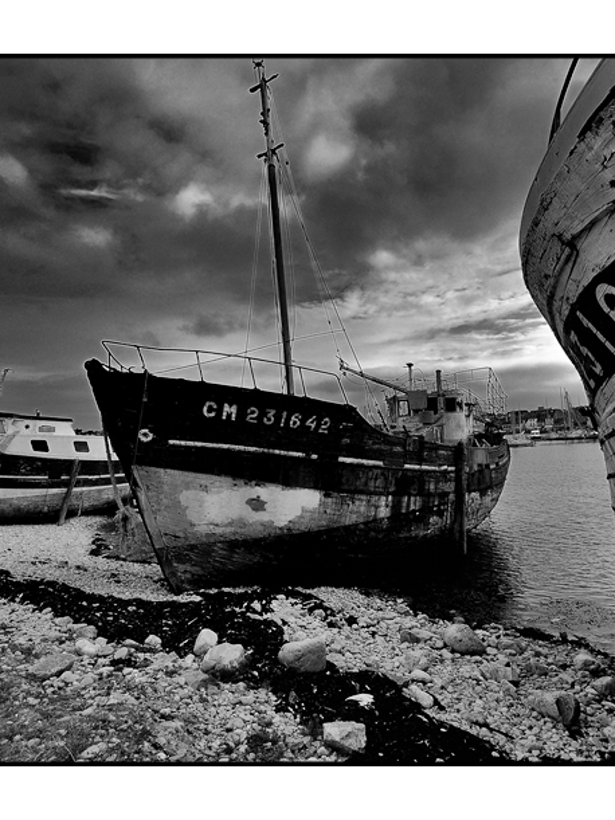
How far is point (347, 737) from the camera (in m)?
3.18
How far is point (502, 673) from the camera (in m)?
4.51
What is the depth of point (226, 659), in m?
4.20
